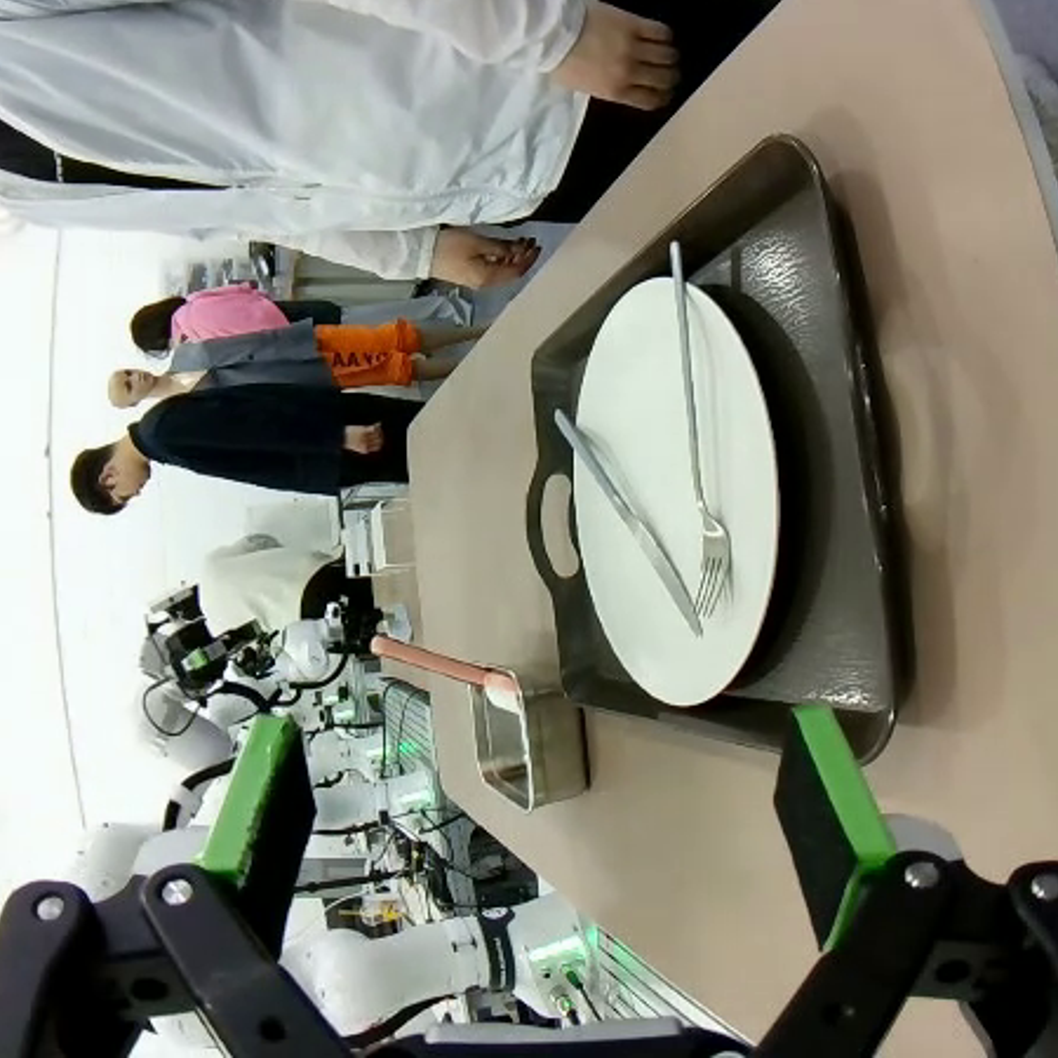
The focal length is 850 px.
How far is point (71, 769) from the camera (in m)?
4.219
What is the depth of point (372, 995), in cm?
99.6
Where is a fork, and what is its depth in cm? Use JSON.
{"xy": [715, 539], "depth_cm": 46.9}
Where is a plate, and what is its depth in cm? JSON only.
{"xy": [633, 417], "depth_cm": 55.3}
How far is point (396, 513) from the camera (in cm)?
222.5
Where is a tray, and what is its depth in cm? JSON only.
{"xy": [762, 236], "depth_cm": 42.6}
